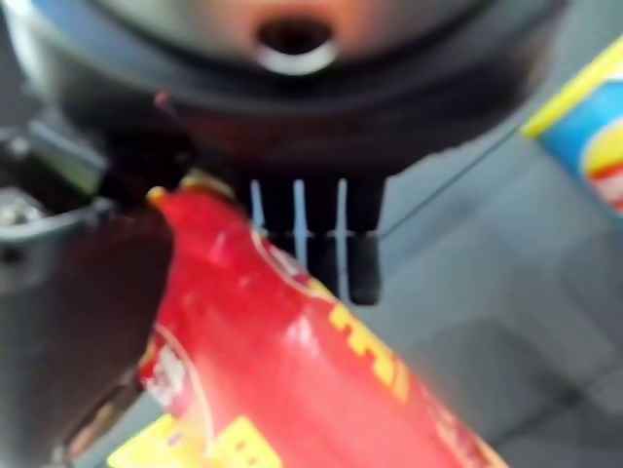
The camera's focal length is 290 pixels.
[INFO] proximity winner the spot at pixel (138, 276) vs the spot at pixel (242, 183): The spot at pixel (138, 276)
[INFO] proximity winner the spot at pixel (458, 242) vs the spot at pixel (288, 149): The spot at pixel (288, 149)
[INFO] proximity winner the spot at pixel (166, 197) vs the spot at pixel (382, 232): The spot at pixel (166, 197)
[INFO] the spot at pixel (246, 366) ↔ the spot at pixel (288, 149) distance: 5.6 cm
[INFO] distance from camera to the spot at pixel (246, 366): 7.7 cm
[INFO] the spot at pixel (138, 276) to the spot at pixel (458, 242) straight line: 27.6 cm
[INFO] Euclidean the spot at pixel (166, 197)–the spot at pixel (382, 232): 24.1 cm
